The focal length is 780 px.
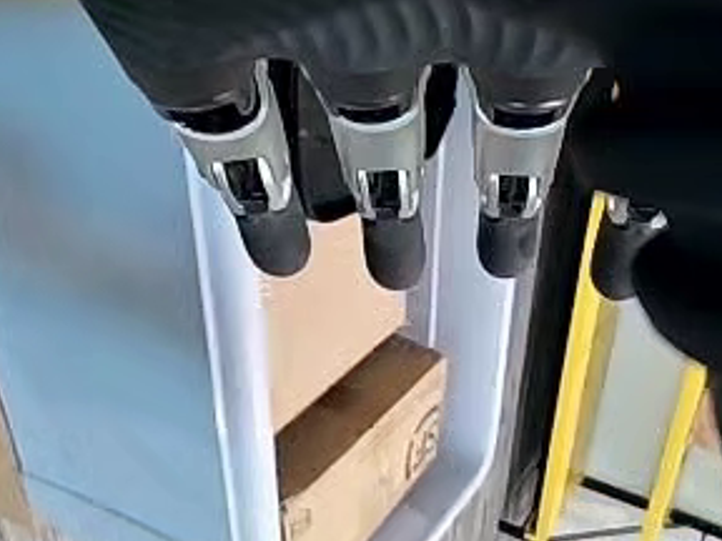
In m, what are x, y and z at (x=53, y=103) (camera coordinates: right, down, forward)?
(-0.157, -0.081, 0.449)

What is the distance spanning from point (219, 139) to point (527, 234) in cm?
7.3

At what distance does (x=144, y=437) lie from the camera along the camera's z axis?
495mm

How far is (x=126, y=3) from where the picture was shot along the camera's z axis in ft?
0.305

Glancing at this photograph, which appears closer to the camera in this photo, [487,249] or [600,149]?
[600,149]

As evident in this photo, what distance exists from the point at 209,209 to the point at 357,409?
260mm

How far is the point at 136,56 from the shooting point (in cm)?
10.5

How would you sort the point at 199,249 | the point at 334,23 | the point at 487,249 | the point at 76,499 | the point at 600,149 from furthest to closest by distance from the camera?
1. the point at 76,499
2. the point at 199,249
3. the point at 487,249
4. the point at 334,23
5. the point at 600,149

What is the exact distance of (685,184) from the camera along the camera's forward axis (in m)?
0.059

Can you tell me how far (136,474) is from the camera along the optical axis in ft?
1.685

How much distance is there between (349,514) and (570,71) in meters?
0.540

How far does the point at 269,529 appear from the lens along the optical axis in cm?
44.1

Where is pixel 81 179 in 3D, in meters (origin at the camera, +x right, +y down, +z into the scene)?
(-0.148, -0.045, 0.456)

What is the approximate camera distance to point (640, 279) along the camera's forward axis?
0.071 metres

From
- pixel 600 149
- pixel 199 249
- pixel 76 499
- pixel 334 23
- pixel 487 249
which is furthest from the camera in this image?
pixel 76 499

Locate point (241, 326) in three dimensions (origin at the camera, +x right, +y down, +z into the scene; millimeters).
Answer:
(-60, 29, 406)

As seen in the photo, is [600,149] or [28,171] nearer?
[600,149]

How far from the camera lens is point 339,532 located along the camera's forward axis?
0.601 m

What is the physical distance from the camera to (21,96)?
1.511 ft

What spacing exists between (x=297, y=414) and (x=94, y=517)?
16.7cm

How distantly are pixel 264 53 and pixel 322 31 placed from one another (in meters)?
0.013

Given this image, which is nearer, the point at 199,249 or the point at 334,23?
the point at 334,23

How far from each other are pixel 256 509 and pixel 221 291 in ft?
0.415
